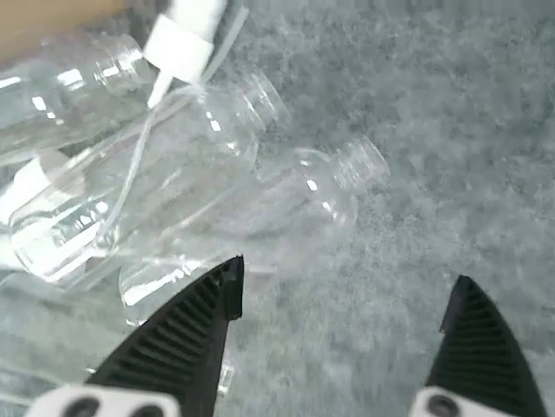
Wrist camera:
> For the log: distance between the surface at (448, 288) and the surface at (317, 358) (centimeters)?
It comes to 7.0 cm.
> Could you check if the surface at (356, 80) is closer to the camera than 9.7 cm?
no
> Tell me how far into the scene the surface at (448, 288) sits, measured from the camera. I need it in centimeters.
I'd estimate 17.5 cm.
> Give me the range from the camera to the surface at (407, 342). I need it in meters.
Approximately 0.185 m.
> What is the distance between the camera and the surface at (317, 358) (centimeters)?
19.2 cm or so.
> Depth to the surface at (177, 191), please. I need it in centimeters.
Maybe 18.2 cm.
